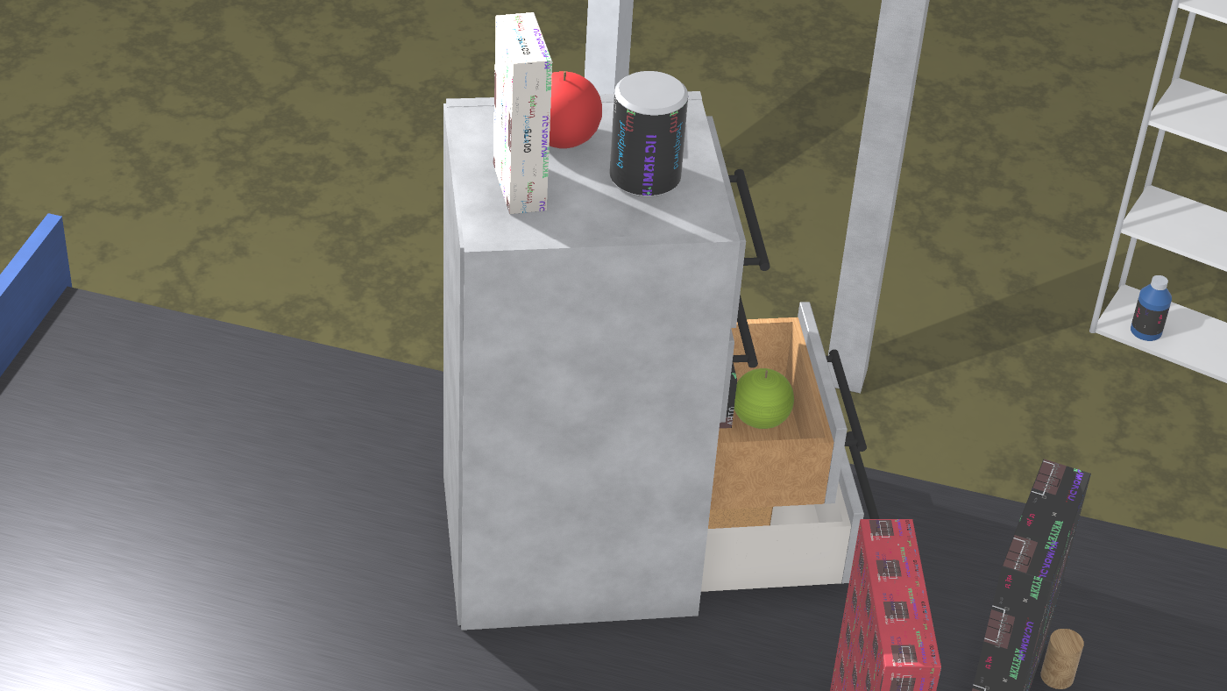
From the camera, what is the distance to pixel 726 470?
8.145ft

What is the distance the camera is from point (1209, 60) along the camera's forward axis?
509.8 cm

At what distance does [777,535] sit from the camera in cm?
256.3

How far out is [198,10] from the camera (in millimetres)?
5044

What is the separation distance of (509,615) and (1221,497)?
1.899m

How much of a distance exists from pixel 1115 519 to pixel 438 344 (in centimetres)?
128.9

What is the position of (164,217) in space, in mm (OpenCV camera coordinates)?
(-901, -258, 4475)

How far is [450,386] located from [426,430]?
314 mm

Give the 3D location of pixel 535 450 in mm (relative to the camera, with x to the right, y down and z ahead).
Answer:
(-84, 112, 2391)

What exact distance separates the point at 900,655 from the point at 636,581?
0.439 metres

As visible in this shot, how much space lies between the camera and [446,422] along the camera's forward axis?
2.622 metres

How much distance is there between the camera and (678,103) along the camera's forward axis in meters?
2.221

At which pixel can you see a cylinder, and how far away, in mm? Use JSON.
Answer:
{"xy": [1061, 658], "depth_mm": 2513}

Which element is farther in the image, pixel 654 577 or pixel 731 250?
pixel 654 577

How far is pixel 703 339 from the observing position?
2316 mm

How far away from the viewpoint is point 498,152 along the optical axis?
2.272 metres

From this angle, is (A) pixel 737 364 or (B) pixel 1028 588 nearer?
(B) pixel 1028 588

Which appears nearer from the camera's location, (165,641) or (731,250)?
(731,250)
